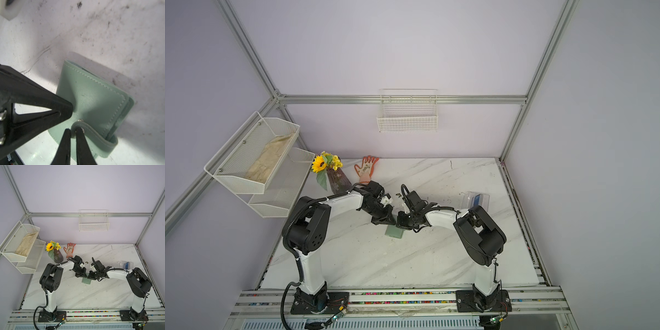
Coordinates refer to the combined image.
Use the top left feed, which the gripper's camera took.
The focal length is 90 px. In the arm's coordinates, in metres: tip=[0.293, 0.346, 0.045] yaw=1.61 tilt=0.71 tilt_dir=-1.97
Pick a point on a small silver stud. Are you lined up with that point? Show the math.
Small silver stud: at (79, 120)
Spot straight below the gripper: (85, 120)
Error right in the picture ≈ 0.000 m
Error up in the picture ≈ 0.007 m
Picture right, in the arm's axes = (cos(yaw), sin(yaw)) = (cos(1.61), sin(1.61)) = (-0.039, 0.999)
Picture up, in the arm's axes = (-sin(yaw), cos(yaw)) = (-0.999, -0.039)
Move = error right * picture right + error up * picture up = 0.000 * (-0.039, 0.999) + 0.007 * (-0.999, -0.039) = (-0.007, 0.000) m
Target = tip + move = (0.293, 0.346) + (-0.007, 0.000) = (0.286, 0.346) m
Length of the move = sqrt((-0.007)^2 + 0.000^2) = 0.007 m
Lined up (within 0.02 m)? 0.007 < 0.02, so yes
